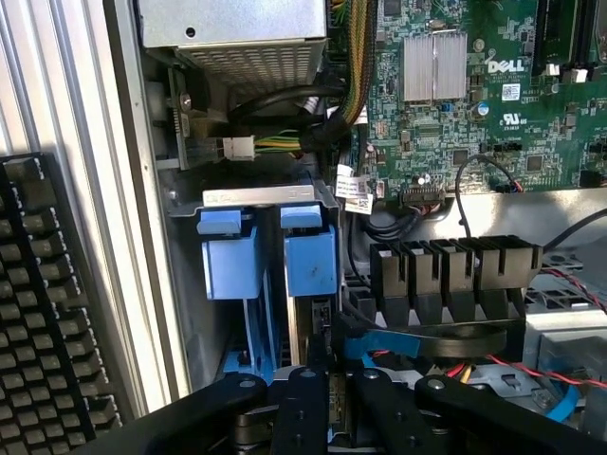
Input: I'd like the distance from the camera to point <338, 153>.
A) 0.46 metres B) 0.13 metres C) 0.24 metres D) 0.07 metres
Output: C) 0.24 metres
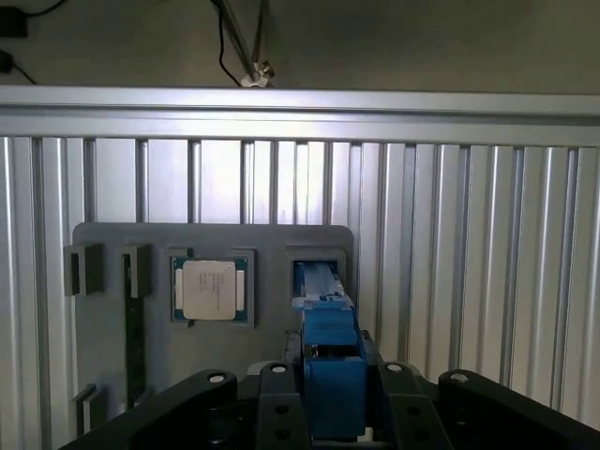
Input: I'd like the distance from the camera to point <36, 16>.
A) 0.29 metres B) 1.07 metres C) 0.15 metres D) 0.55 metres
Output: B) 1.07 metres
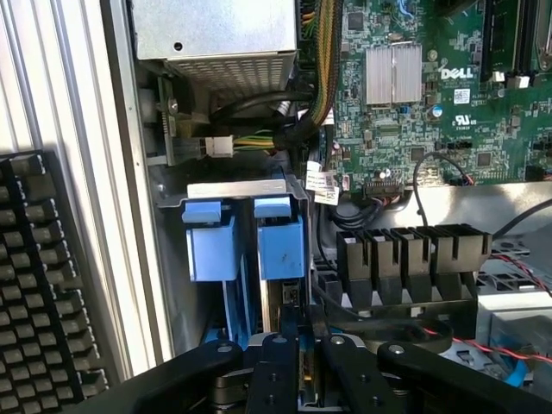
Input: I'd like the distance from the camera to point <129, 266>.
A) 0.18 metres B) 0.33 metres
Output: B) 0.33 metres
